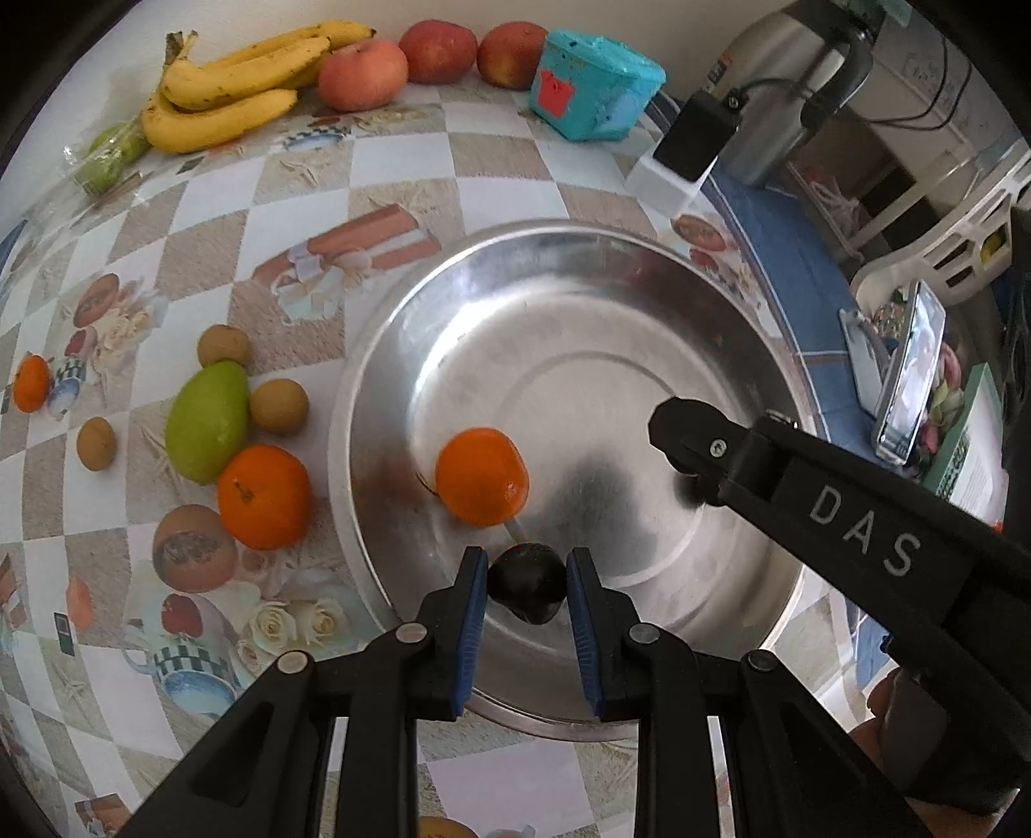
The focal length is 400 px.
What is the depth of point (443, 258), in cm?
15.0
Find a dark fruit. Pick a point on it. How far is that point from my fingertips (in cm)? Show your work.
Where the fingertips would meet: at (521, 557), depth ≈ 13.1 cm
Dark fruit: at (527, 590), depth ≈ 11.4 cm
Forward = object depth - fingertip depth = 11.4 - 13.1 = -1.7 cm
Right of the fingertips ≈ 0.2 cm
Down from the fingertips ≈ 0.6 cm
Total distance = sqrt(forward^2 + right^2 + down^2) = sqrt((-1.7)^2 + 0.2^2 + 0.6^2) = 1.8 cm
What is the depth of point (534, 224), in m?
0.166
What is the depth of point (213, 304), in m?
0.152
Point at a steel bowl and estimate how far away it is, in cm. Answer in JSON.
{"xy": [361, 361], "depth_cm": 13.3}
